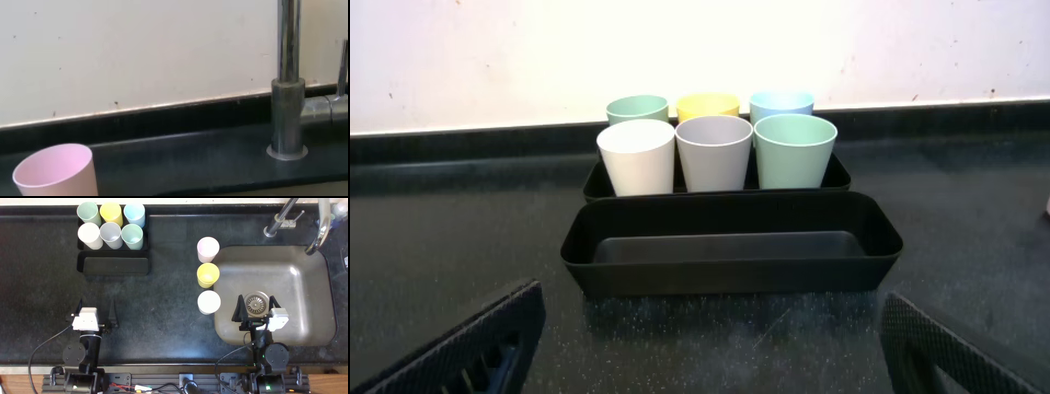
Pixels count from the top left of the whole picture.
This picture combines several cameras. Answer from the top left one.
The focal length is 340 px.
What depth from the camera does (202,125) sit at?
1.601 ft

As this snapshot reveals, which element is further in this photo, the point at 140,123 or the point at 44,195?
the point at 140,123

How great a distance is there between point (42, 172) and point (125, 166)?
12.2cm

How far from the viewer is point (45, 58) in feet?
1.549

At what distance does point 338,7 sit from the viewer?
0.452m

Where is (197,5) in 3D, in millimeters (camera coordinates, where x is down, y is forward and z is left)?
(-118, 450, -30)

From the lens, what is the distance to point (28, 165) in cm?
32.9

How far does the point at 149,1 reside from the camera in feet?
1.470

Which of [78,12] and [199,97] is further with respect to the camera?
[199,97]

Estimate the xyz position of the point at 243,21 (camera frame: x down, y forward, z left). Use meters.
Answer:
(-0.100, 0.457, -0.090)

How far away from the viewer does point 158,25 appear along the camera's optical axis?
0.458 m

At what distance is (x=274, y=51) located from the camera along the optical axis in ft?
1.542

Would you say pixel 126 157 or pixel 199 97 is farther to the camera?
pixel 199 97

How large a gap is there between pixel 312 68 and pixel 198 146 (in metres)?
0.191

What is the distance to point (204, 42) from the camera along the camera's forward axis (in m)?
0.466

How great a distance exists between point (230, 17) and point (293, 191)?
0.234 meters

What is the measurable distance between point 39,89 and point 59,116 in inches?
1.93
